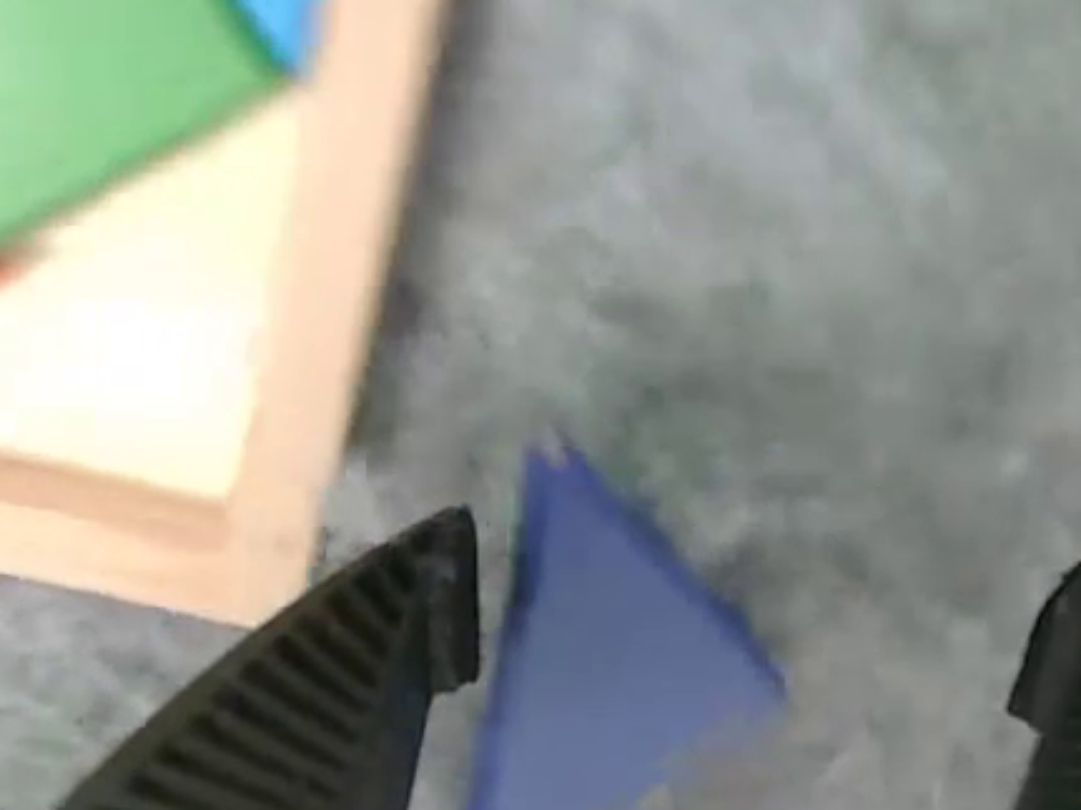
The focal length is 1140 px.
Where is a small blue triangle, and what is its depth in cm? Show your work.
Pixel: (633, 673)
Endpoints: (497, 670), (772, 718)
Size in pixels = √((772 - 497)² + (718 - 670)²) = 279 px
True size ≈ 3.7 cm
Depth = focal length × true size / size in pixels = 1140 × 3.7 / 279 = 15.1 cm
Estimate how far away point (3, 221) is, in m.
0.119
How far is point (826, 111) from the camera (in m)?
0.120
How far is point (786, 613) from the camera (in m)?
0.145
